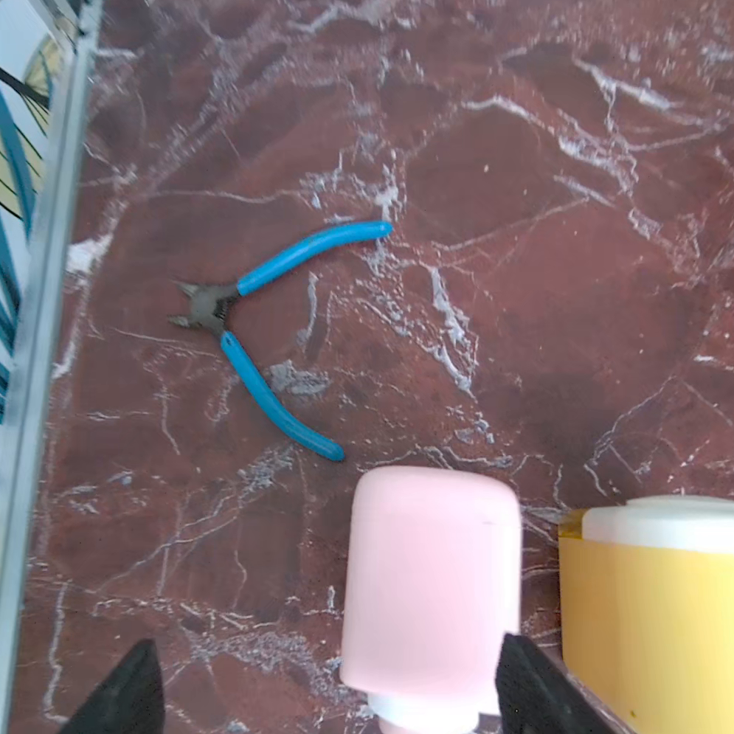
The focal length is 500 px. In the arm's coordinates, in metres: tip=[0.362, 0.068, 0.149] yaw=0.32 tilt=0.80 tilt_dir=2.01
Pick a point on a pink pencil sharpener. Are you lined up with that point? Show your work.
Pink pencil sharpener: pixel (428, 587)
Going straight down, the gripper lands at: (355, 616)
Offset right in the picture ≈ 0.022 m
Offset up in the picture ≈ 0.007 m
Picture right, in the arm's axes = (cos(yaw), sin(yaw)) = (cos(0.32), sin(0.32)) = (0.949, 0.315)
Picture up, in the arm's axes = (-sin(yaw), cos(yaw)) = (-0.315, 0.949)
Move = offset right * picture right + offset up * picture up = 0.022 * (0.949, 0.315) + 0.007 * (-0.315, 0.949) = (0.019, 0.014) m
Goal = tip + move = (0.362, 0.068) + (0.019, 0.014) = (0.381, 0.082) m
Length of the move = sqrt(0.019^2 + 0.014^2) = 0.024 m
Lined up (within 0.02 m)? 0.024 >= 0.02, so no
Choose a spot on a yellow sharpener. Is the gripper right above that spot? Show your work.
Yellow sharpener: pixel (681, 626)
Going straight down, the gripper lands at: (355, 616)
Offset right in the picture ≈ 0.090 m
Offset up in the picture ≈ -0.001 m
Picture right, in the arm's axes = (cos(yaw), sin(yaw)) = (cos(0.32), sin(0.32)) = (0.949, 0.315)
Picture up, in the arm's axes = (-sin(yaw), cos(yaw)) = (-0.315, 0.949)
Move = offset right * picture right + offset up * picture up = 0.090 * (0.949, 0.315) + (-0.001) * (-0.315, 0.949) = (0.086, 0.027) m
Goal = tip + move = (0.362, 0.068) + (0.086, 0.027) = (0.448, 0.095) m
Length of the move = sqrt(0.086^2 + 0.027^2) = 0.090 m
Lined up (within 0.02 m)? 0.090 >= 0.02, so no
